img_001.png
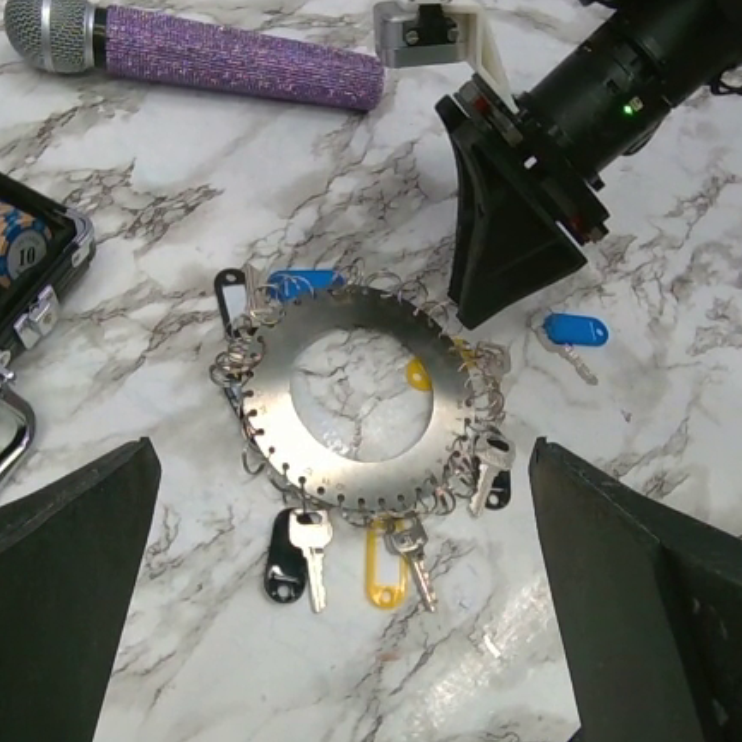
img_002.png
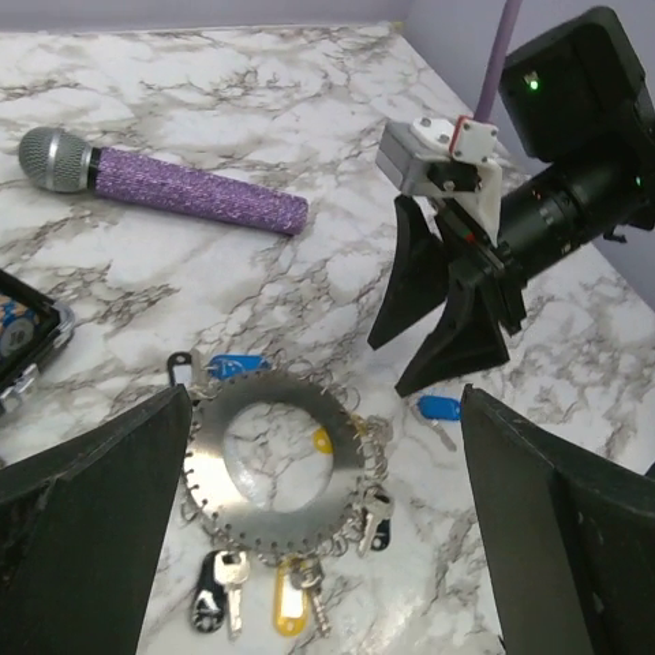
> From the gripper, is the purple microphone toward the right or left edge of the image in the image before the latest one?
Left
